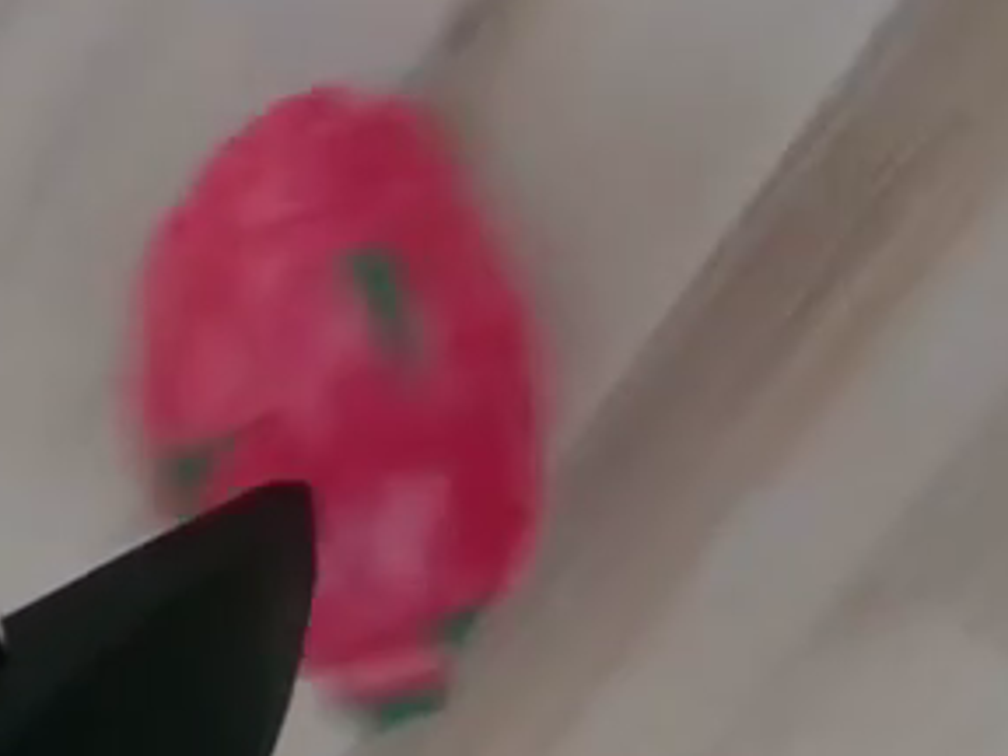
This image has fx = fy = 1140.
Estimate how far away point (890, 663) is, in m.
0.177
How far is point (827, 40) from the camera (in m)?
0.151
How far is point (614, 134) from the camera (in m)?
0.153
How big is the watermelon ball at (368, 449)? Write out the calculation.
Real span: about 6.1 cm
Endpoints: (219, 152), (462, 637)
Span in the image = sqrt((462 - 219)^2 + (637 - 152)^2) = 542 px
